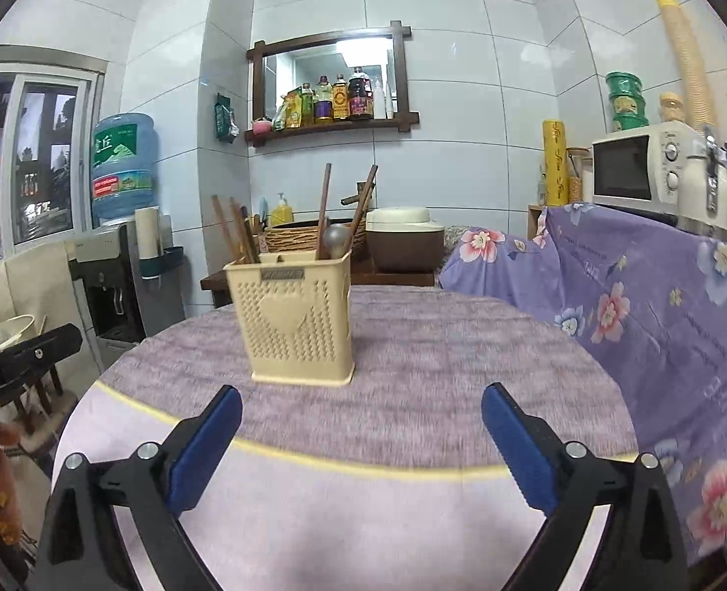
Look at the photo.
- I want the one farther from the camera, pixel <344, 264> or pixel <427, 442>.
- pixel <344, 264>
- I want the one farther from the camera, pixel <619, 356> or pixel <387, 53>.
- pixel <387, 53>
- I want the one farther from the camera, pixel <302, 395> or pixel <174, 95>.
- pixel <174, 95>
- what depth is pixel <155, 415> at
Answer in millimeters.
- approx. 287 mm
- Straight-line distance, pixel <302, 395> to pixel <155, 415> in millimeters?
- approx. 192 mm
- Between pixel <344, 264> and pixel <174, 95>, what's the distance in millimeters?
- approx. 1140 mm
